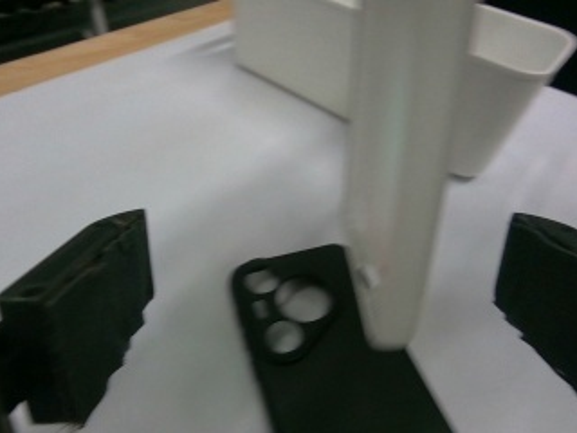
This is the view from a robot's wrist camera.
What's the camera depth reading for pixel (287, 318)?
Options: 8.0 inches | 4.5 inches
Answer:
8.0 inches
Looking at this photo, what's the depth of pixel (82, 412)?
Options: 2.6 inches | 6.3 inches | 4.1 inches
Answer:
2.6 inches
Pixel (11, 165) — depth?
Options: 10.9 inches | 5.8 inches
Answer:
10.9 inches
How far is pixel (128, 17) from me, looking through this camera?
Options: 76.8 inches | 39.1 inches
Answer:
76.8 inches
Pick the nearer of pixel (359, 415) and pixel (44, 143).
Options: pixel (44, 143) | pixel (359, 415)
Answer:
pixel (359, 415)
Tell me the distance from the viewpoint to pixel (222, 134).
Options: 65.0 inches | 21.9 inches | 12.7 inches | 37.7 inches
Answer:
12.7 inches
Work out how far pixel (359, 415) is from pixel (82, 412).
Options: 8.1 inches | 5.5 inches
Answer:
5.5 inches
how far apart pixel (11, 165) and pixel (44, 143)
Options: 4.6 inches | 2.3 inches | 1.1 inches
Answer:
1.1 inches
